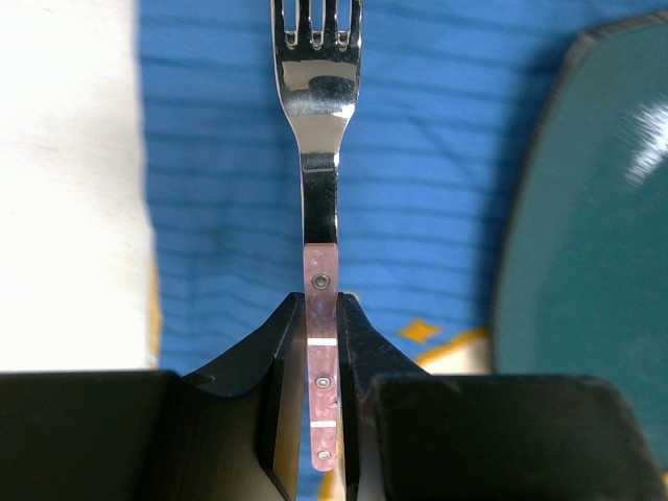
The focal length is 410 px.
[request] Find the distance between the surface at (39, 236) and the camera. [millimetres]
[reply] 180
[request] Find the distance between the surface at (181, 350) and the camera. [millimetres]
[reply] 184
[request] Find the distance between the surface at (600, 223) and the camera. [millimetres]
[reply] 144
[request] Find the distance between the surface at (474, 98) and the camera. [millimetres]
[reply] 144
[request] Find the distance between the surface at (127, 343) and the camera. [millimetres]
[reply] 195
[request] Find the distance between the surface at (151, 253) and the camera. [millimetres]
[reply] 179
